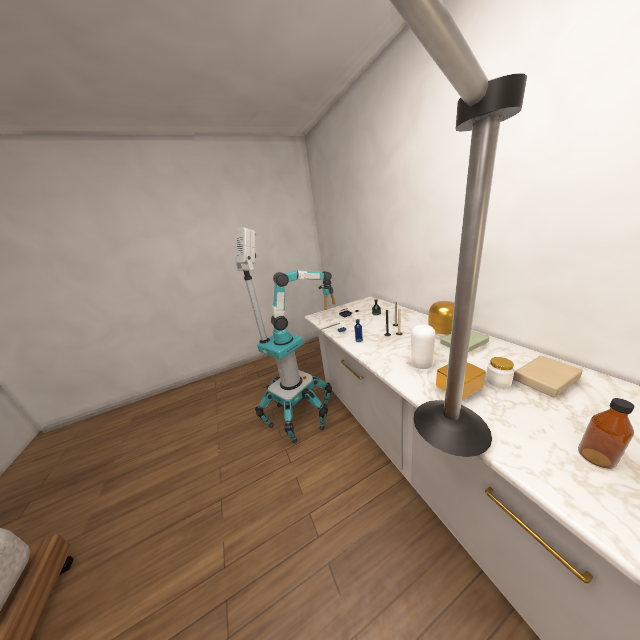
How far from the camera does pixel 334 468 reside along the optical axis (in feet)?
5.504

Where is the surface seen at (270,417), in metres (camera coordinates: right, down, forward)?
(-0.492, 0.969, 2.227)

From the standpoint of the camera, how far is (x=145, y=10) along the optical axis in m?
1.044

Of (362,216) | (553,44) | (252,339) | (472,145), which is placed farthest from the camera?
(252,339)

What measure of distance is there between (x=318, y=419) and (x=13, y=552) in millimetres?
1832

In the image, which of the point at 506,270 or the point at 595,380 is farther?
the point at 506,270

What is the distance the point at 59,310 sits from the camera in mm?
2277

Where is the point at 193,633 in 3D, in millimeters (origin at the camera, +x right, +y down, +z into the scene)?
(-597, 1479, 1057)

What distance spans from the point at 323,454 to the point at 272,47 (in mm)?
2781

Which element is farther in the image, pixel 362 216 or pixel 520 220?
pixel 362 216

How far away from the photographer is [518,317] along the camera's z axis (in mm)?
1244

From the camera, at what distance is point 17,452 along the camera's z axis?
7.288 feet

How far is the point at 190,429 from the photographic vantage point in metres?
2.226

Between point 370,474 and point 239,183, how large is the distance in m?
3.157

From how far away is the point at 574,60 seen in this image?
0.843 metres

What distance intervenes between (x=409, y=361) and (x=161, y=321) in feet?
9.200

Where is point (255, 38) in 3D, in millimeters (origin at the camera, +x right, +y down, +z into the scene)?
(-368, -1608, 1280)

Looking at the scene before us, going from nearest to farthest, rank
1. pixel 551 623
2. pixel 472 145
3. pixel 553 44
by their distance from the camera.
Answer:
1. pixel 472 145
2. pixel 551 623
3. pixel 553 44

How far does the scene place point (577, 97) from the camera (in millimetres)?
860

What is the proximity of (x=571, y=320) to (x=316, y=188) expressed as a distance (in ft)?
9.014

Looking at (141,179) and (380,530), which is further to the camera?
(141,179)

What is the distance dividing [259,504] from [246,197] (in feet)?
9.822

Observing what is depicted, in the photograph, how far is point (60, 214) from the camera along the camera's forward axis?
2.085 m
